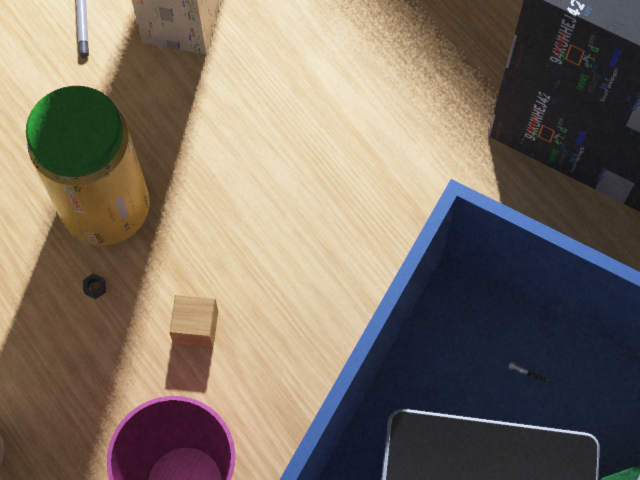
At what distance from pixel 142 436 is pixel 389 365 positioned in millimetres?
195

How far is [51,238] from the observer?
3.248ft

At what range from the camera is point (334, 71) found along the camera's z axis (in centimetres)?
104.5

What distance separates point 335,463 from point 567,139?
300 millimetres

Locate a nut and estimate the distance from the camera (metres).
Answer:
[91, 280], 0.971 metres

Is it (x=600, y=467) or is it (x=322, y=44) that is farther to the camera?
(x=322, y=44)

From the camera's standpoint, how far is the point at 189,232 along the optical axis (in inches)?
39.04

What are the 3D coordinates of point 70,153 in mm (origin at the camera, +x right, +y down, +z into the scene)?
(-170, -59, 862)

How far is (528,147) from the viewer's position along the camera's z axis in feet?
3.286

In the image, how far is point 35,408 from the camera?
0.939m

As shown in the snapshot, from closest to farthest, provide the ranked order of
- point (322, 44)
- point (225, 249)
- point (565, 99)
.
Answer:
point (565, 99) → point (225, 249) → point (322, 44)

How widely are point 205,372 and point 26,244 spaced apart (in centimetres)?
17.7

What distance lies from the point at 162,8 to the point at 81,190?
0.191 meters

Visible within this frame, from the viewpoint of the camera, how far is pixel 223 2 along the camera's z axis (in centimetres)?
107.0

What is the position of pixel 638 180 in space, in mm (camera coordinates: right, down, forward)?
(241, -45, 956)

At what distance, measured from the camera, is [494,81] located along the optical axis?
104.1 centimetres

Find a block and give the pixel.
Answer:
(194, 321)

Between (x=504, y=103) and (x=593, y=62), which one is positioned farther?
(x=504, y=103)

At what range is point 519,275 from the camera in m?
0.935
